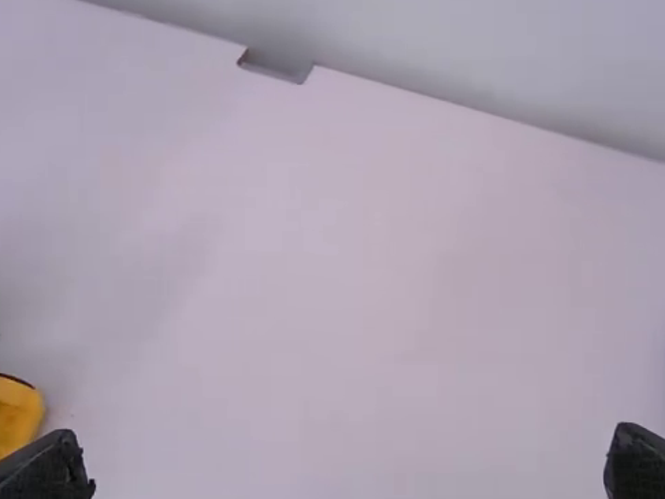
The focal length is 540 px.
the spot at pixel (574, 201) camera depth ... 41.2 centimetres
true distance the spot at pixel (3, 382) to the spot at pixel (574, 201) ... 39.9 centimetres
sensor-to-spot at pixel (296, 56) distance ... 51.5 centimetres
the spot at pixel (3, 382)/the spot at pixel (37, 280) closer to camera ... the spot at pixel (3, 382)
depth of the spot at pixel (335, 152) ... 42.9 centimetres
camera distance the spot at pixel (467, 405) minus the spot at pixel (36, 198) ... -7.1 centimetres
